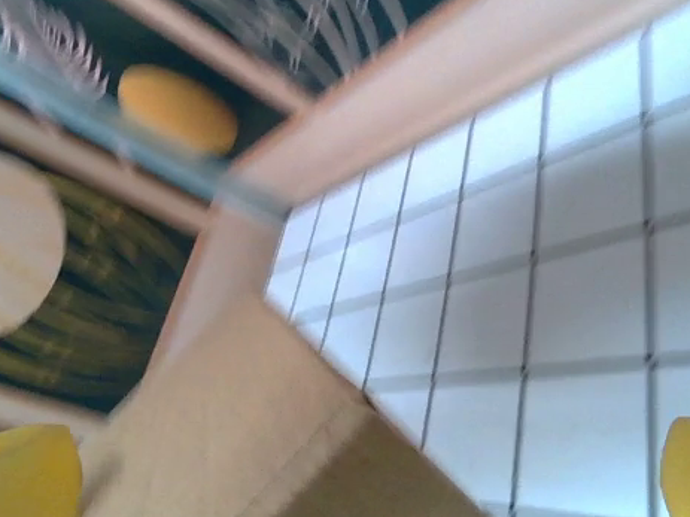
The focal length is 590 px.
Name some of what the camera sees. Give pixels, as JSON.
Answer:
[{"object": "box", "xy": [312, 499]}]

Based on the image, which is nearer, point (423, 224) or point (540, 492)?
point (540, 492)

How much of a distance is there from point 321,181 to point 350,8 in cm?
34.5

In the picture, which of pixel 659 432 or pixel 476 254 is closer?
pixel 659 432

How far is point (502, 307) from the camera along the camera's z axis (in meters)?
0.499

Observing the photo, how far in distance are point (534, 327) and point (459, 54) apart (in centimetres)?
31.7

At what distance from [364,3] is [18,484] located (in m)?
0.593

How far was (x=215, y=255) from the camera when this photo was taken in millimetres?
950

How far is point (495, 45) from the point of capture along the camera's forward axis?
599mm

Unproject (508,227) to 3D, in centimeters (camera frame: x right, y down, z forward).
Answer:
(14.9, -2.9, 53.2)

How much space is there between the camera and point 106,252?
0.854m

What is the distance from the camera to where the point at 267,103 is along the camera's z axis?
2.558 feet

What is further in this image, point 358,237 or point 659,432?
point 358,237

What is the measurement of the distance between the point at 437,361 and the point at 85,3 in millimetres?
577

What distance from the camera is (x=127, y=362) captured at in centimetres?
83.5

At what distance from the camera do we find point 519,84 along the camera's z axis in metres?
0.610

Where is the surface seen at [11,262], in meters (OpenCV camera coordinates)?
(-0.440, 0.006, 0.780)

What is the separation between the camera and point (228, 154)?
2.994 feet
